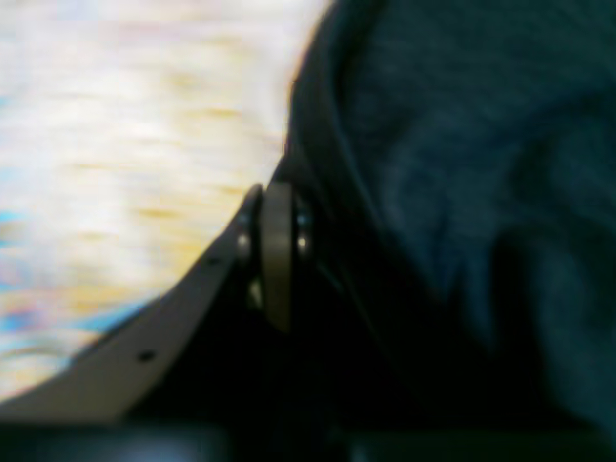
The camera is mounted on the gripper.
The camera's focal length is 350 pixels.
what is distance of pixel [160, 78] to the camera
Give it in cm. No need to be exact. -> about 12 cm
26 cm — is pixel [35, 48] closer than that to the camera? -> yes
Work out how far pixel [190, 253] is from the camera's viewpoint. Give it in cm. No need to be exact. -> about 12 cm
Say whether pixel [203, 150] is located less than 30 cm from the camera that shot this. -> yes
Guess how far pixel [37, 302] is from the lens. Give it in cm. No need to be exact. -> about 13 cm
